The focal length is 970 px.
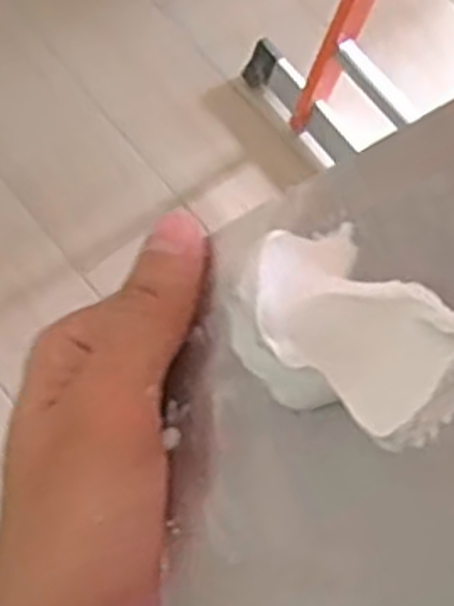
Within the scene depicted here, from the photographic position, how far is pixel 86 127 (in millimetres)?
1580

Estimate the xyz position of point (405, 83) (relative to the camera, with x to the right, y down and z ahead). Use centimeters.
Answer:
(30.5, -37.4, 164.0)

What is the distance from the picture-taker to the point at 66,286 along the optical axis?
1449 mm

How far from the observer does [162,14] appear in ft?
5.471

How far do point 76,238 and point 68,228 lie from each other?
0.078 ft

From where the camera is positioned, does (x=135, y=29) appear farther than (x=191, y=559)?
Yes

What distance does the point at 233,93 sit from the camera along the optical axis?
1.549 meters

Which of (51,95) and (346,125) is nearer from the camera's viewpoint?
(346,125)

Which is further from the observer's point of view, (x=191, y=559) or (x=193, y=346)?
(x=193, y=346)

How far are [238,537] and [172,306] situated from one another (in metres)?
0.059

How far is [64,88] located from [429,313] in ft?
4.895

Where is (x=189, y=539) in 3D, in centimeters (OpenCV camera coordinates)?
(-0.8, 5.4, 22.1)

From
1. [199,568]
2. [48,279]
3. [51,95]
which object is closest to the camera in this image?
[199,568]

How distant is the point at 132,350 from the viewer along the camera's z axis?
23.0 cm

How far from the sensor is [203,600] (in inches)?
8.36

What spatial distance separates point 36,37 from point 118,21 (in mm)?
145

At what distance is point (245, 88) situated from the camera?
154.8 cm

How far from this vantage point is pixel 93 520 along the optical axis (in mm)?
216

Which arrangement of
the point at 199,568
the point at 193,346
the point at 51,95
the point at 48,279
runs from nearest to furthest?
1. the point at 199,568
2. the point at 193,346
3. the point at 48,279
4. the point at 51,95

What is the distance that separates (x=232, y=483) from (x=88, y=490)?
0.106 feet

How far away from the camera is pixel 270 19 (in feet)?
5.634

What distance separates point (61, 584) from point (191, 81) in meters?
1.441

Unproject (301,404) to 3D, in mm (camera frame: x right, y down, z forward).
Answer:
(17, 23, 215)
